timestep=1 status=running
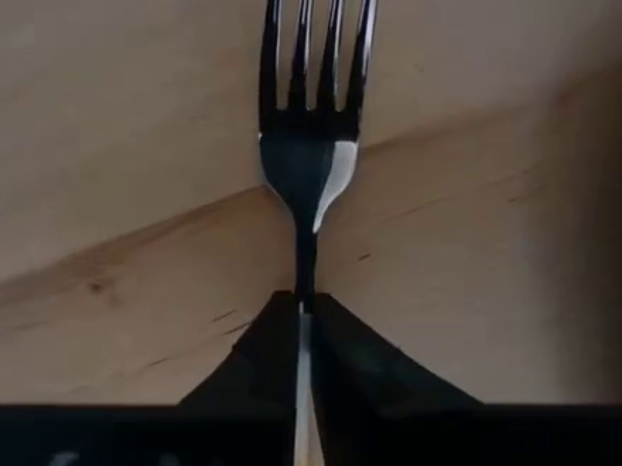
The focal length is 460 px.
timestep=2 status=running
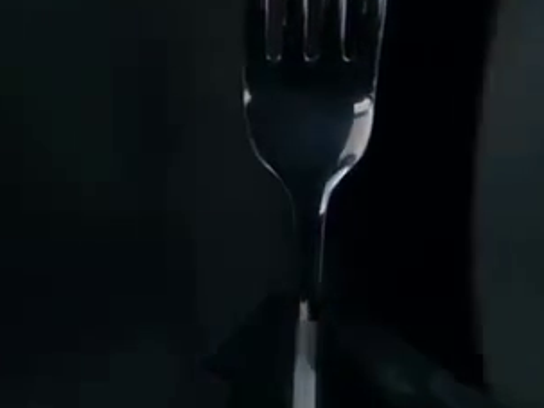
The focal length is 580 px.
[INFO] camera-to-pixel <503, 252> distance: 20.8cm
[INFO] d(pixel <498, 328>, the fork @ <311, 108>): 13.6cm
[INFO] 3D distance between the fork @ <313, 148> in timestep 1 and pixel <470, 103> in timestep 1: 3.8cm
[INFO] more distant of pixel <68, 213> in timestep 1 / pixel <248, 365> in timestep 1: Pixel <68, 213> in timestep 1
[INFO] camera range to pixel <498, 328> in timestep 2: 20.9cm
